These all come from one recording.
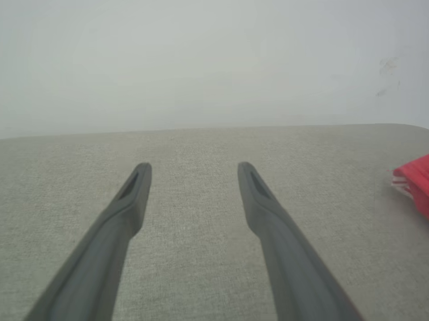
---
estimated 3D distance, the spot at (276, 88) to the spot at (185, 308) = 23 inches
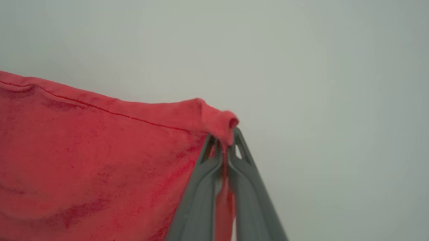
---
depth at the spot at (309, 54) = 11 inches
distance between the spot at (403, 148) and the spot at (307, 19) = 8 inches
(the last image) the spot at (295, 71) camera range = 11 inches
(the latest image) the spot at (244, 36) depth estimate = 11 inches
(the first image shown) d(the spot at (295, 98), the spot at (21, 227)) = 26 inches
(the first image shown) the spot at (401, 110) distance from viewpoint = 30 inches
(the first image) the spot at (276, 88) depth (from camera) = 24 inches
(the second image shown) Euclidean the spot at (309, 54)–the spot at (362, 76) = 3 inches
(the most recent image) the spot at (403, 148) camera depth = 10 inches
